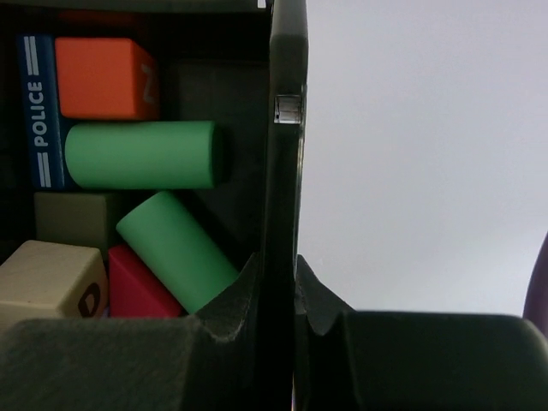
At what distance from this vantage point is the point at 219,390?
0.05m

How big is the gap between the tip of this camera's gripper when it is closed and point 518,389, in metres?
0.12

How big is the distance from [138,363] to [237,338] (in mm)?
14

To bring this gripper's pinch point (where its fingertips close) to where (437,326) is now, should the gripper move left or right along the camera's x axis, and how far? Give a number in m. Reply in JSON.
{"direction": "right", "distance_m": 0.017}

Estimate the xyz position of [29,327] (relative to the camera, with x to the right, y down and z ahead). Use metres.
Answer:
(-0.026, 0.012, 0.035)

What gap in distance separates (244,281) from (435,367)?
0.08m

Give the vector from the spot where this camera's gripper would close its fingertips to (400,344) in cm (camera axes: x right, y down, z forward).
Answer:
(1.3, -0.5, -11.6)

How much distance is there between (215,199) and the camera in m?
0.22

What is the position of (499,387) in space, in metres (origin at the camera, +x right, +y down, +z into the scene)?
(0.020, 0.016, 0.030)

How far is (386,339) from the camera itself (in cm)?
3.3

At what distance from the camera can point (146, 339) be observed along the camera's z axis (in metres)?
0.03

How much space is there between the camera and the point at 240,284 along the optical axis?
10.3cm

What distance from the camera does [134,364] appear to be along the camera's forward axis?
0.03 meters

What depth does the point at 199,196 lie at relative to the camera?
217 mm

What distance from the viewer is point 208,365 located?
0.04m

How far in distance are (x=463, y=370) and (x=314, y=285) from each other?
0.230ft

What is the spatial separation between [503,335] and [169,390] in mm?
33

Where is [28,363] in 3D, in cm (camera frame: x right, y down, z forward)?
(-2.4, 1.5, 3.2)

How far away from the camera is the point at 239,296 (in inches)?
3.63
